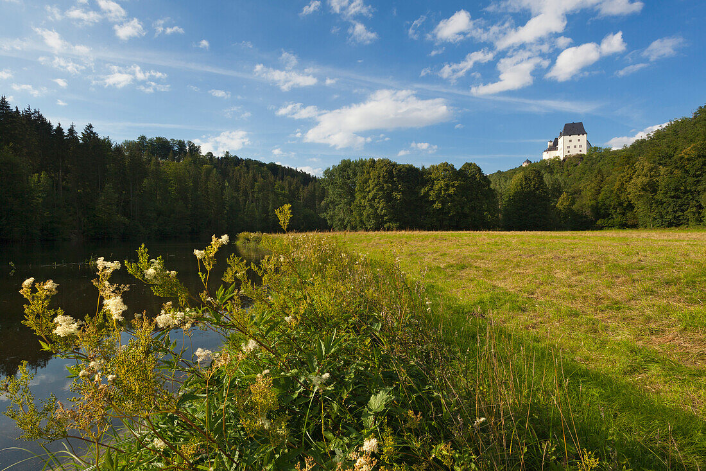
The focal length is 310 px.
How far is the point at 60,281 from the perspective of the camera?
1159 cm

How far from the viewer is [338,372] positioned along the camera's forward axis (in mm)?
2436

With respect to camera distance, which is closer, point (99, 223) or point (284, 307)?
point (284, 307)

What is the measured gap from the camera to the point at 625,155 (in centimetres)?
4972

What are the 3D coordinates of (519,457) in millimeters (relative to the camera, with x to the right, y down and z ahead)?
(1075, 1430, 2010)

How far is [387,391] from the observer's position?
6.90 feet

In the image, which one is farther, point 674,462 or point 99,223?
point 99,223

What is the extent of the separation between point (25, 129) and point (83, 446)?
50503mm

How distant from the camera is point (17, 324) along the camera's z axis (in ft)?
23.3

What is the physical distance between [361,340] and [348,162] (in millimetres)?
50476

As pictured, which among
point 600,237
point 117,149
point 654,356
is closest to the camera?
point 654,356

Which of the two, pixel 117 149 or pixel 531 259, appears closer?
pixel 531 259

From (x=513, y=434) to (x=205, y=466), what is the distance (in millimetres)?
1847

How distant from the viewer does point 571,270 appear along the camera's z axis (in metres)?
7.96

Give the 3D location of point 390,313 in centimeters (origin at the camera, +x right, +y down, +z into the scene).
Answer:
(38, 80, 317)

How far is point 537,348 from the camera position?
14.4 ft

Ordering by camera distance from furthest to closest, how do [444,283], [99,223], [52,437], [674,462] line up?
[99,223] > [444,283] > [674,462] > [52,437]

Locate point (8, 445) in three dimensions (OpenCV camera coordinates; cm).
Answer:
(-377, 230, 341)

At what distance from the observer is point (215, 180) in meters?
62.4

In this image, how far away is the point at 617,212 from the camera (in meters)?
46.8

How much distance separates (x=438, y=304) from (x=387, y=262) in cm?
304

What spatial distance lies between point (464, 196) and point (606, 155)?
4887cm

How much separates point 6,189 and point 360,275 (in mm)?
40971
